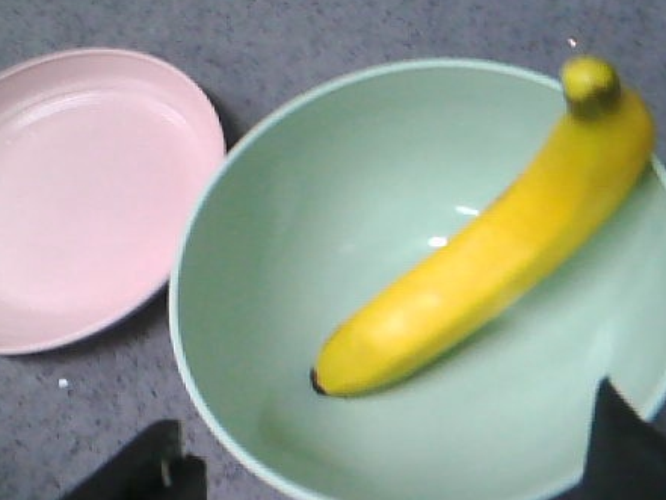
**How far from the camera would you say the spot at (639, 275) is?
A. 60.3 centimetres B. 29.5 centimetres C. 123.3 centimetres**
B. 29.5 centimetres

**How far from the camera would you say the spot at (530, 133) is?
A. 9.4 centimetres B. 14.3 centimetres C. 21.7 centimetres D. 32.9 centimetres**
D. 32.9 centimetres

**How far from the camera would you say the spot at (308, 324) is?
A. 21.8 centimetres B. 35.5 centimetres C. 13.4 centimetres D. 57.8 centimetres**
B. 35.5 centimetres

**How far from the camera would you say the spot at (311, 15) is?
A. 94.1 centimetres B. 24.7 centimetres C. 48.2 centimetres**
C. 48.2 centimetres

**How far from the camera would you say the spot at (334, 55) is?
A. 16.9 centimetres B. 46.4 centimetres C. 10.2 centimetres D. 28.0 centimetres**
B. 46.4 centimetres

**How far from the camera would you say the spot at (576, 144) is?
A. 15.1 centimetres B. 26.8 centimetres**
B. 26.8 centimetres

